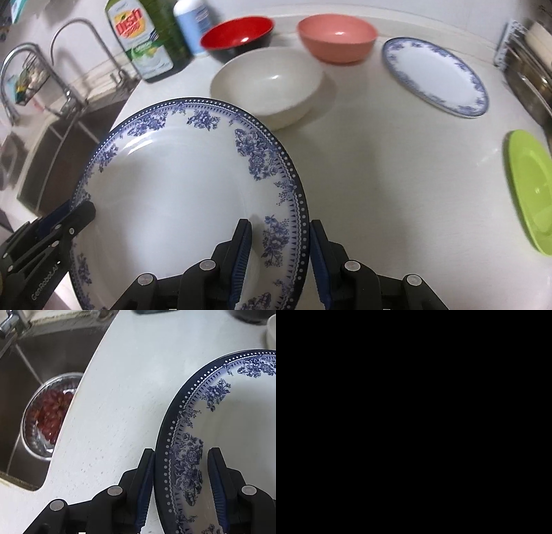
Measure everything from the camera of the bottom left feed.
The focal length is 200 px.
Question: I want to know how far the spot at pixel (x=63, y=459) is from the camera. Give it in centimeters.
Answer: About 20.6 cm from the camera.

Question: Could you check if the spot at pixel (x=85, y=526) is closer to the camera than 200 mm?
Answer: Yes

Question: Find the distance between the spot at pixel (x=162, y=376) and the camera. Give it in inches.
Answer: 9.3 in or so.

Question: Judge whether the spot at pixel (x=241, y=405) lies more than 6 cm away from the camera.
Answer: Yes

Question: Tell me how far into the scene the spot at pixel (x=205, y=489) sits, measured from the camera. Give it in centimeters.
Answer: Close to 10.7 cm.

